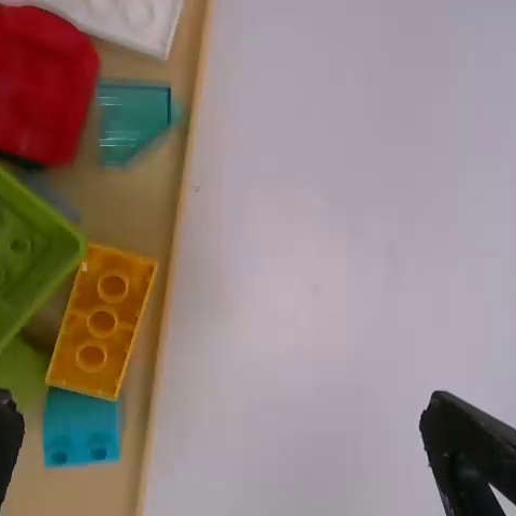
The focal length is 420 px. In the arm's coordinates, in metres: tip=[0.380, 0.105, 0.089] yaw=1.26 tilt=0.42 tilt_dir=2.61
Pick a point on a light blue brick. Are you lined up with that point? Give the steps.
Light blue brick: pixel (82, 429)
Going straight down, the gripper lands at: (196, 318)
Offset right in the picture ≈ -0.052 m
Offset up in the picture ≈ -0.042 m
Picture right, in the arm's axes = (cos(yaw), sin(yaw)) = (cos(1.26), sin(1.26)) = (0.306, 0.952)
Picture up, in the arm's axes = (-sin(yaw), cos(yaw)) = (-0.952, 0.306)
Move = offset right × picture right + offset up × picture up = -0.052 × (0.306, 0.952) + (-0.042) × (-0.952, 0.306) = (0.024, -0.062) m
New position = tip + move = (0.380, 0.105) + (0.024, -0.062) = (0.404, 0.043) m
Length of the move = √(0.024² + (-0.062)²) = 0.066 m
Lined up (within 0.02 m)? 0.066 ≥ 0.02, so no
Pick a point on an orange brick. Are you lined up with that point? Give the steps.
Orange brick: pixel (102, 320)
Going straight down, the gripper lands at: (196, 318)
Offset right in the picture ≈ -0.042 m
Offset up in the picture ≈ 0.004 m
Picture right, in the arm's axes = (cos(yaw), sin(yaw)) = (cos(1.26), sin(1.26)) = (0.306, 0.952)
Picture up, in the arm's axes = (-sin(yaw), cos(yaw)) = (-0.952, 0.306)
Move = offset right × picture right + offset up × picture up = -0.042 × (0.306, 0.952) + 0.004 × (-0.952, 0.306) = (-0.017, -0.039) m
New position = tip + move = (0.380, 0.105) + (-0.017, -0.039) = (0.363, 0.066) m
Length of the move = √((-0.017)² + (-0.039)²) = 0.043 m
Lined up (within 0.02 m)? 0.043 ≥ 0.02, so no
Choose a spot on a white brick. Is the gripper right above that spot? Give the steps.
White brick: pixel (134, 19)
Going straight down, the gripper lands at: (196, 318)
Offset right in the picture ≈ -0.026 m
Offset up in the picture ≈ 0.134 m
Picture right, in the arm's axes = (cos(yaw), sin(yaw)) = (cos(1.26), sin(1.26)) = (0.306, 0.952)
Picture up, in the arm's axes = (-sin(yaw), cos(yaw)) = (-0.952, 0.306)
Move = offset right × picture right + offset up × picture up = -0.026 × (0.306, 0.952) + 0.134 × (-0.952, 0.306) = (-0.136, 0.016) m
New position = tip + move = (0.380, 0.105) + (-0.136, 0.016) = (0.244, 0.121) m
Length of the move = √((-0.136)² + 0.016²) = 0.137 m
Lined up (within 0.02 m)? 0.137 ≥ 0.02, so no
